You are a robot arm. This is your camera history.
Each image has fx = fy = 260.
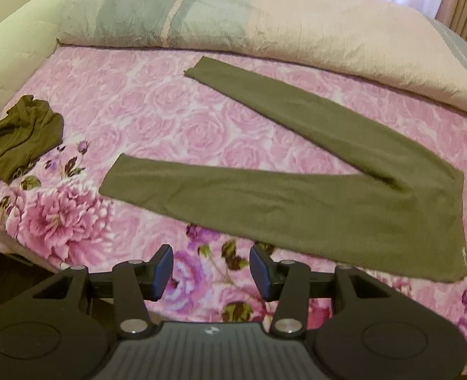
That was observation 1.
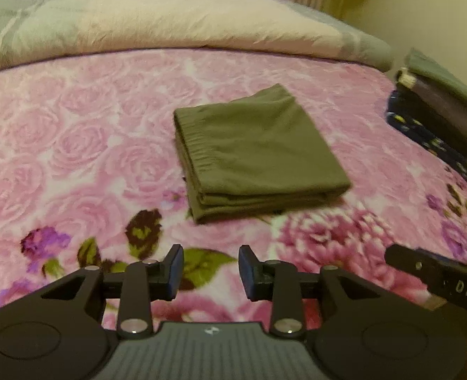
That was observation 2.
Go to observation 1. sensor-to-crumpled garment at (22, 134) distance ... 56.3 centimeters
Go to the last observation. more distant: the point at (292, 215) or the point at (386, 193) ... the point at (386, 193)
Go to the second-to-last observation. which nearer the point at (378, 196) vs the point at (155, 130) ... the point at (378, 196)
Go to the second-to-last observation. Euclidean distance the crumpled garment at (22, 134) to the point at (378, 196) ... 92.1 centimeters
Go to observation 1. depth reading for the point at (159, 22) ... 71.2 centimeters
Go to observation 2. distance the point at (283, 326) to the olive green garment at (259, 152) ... 29.0 centimeters
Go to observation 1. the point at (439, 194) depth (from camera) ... 48.4 centimeters
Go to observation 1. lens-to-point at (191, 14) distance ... 72.4 centimeters
